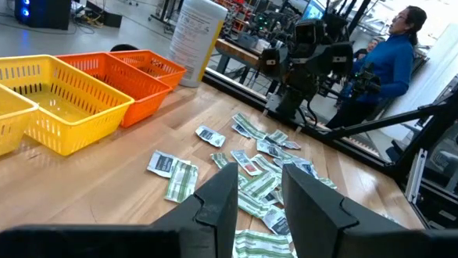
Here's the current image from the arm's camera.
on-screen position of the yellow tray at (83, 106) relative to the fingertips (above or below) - above
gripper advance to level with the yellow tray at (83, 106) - 27 centimeters
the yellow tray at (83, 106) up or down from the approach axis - down
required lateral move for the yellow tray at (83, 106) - left
